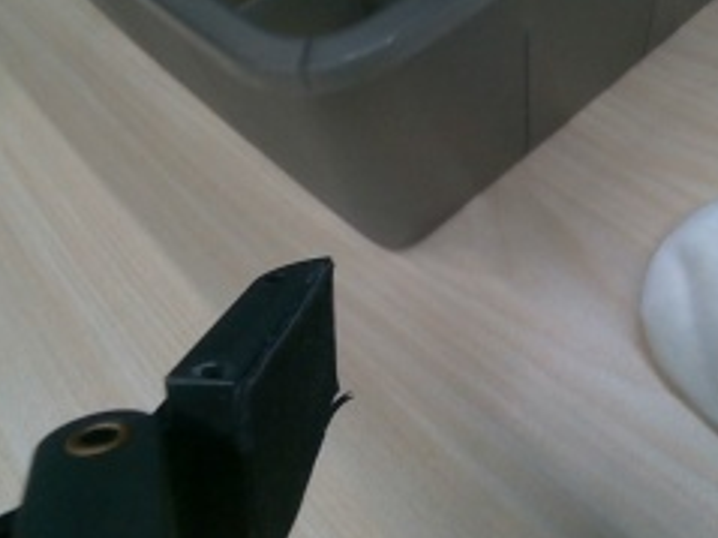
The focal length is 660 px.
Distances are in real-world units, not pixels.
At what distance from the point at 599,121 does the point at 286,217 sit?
0.347ft

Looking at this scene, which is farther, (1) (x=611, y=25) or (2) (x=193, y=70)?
(2) (x=193, y=70)

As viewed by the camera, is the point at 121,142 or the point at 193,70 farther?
the point at 121,142

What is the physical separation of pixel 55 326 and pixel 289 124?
100mm

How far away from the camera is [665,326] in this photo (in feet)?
0.51

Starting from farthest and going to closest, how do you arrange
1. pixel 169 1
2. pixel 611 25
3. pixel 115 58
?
pixel 115 58, pixel 611 25, pixel 169 1

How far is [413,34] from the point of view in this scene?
125mm

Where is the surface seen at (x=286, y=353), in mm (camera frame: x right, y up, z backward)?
(-8, -10, -79)

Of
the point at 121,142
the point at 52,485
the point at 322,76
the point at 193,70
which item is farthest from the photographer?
the point at 121,142

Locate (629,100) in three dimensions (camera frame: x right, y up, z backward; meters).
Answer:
(0.090, 0.056, -0.205)

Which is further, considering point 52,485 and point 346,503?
point 346,503

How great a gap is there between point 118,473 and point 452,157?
0.428 feet

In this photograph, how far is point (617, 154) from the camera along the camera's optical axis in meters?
0.19

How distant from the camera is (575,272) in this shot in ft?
0.58

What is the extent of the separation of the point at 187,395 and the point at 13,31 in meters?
0.30

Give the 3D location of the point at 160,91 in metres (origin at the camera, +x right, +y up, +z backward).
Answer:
(-0.074, 0.068, -0.263)

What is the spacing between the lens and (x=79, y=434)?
7.0cm

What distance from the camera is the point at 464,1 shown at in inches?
5.02

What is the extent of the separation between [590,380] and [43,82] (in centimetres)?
24.6

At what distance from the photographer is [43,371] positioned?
0.20m

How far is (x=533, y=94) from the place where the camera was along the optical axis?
0.587 feet

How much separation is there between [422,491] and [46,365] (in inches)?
4.61

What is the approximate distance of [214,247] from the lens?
214 millimetres
